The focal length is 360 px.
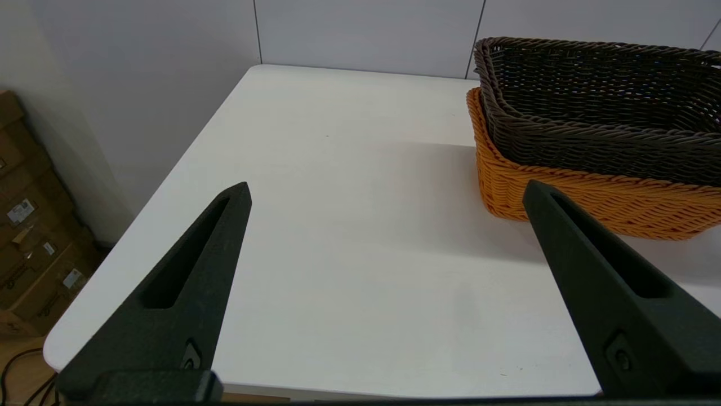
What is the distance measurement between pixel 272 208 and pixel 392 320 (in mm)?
179

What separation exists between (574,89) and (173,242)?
488 millimetres

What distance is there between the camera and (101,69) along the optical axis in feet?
2.365

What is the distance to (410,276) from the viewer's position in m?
0.340

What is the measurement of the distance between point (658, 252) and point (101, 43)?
939 millimetres

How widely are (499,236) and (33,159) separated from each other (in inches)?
44.41

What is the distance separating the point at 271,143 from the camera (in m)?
0.488

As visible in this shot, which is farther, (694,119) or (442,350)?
(694,119)

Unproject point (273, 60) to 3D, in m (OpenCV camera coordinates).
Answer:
(-0.177, -0.282, 0.693)

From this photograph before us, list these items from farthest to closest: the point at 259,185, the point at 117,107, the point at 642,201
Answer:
the point at 117,107, the point at 259,185, the point at 642,201

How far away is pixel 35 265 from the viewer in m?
0.968

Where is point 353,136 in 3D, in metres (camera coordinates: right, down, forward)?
(-0.018, -0.102, 0.520)

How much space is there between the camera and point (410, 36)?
653mm

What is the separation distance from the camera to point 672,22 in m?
0.621

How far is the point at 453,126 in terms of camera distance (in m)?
0.562

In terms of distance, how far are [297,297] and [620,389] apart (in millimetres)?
267

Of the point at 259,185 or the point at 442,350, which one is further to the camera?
the point at 259,185

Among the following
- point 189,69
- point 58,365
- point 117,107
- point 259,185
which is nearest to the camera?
point 58,365

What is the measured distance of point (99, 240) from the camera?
1.193m

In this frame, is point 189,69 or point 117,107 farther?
point 117,107

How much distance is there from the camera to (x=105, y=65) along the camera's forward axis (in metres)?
0.714

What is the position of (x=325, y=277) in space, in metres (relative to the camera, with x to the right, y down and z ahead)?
(-0.037, 0.063, 0.332)

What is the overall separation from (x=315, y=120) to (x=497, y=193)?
11.61 inches
